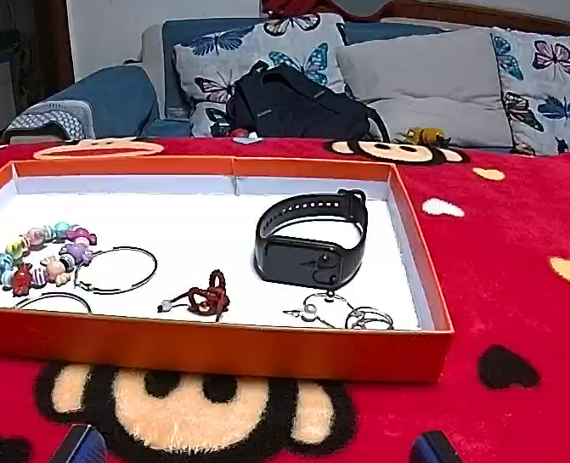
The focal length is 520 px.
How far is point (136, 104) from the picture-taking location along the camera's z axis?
1.68 metres

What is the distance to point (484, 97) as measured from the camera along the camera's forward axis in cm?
168.9

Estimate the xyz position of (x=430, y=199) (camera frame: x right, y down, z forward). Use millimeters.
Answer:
(110, -26, 385)

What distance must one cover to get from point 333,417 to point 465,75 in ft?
5.63

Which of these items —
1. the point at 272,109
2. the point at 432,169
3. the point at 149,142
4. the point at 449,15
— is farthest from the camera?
the point at 449,15

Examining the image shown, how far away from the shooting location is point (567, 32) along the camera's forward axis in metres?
2.05

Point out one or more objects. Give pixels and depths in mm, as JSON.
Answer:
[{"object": "tray", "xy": [159, 345], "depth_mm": 213}]

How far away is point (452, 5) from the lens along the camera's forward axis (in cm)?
197.0

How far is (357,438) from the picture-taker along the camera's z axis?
7.55 inches

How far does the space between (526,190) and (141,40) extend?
186.8 cm

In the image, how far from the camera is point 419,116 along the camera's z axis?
1.64m

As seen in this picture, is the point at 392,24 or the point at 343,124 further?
the point at 392,24

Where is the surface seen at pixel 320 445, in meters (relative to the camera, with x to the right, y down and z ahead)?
(0.014, 0.082, 0.189)

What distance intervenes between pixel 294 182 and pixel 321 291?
4.62 inches

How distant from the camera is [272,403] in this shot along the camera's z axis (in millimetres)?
208

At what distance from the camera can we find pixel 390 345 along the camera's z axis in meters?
0.21

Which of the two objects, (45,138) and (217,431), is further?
(45,138)

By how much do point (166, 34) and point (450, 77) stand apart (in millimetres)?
1018
